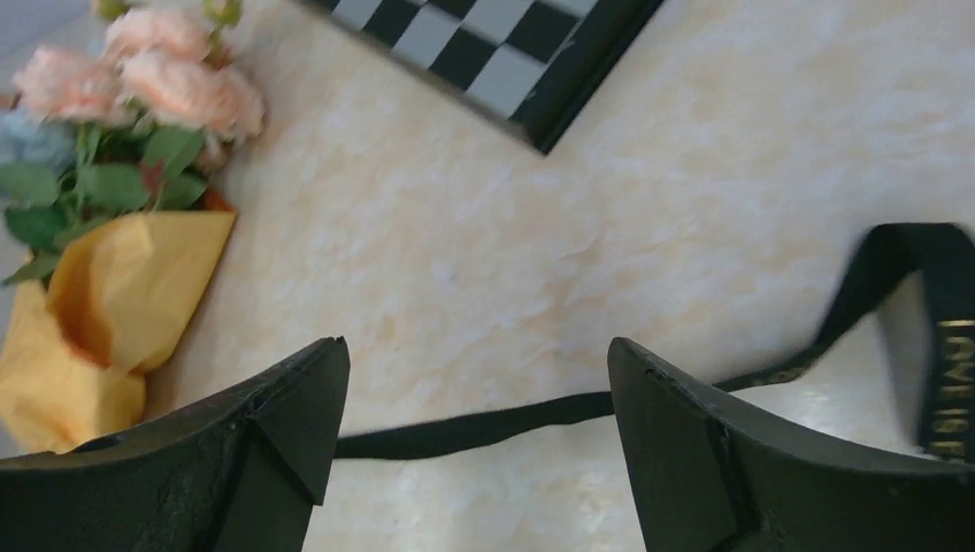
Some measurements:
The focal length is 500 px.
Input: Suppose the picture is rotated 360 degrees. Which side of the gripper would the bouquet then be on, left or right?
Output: Left.
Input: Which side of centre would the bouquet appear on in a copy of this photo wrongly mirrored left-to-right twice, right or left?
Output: Left.
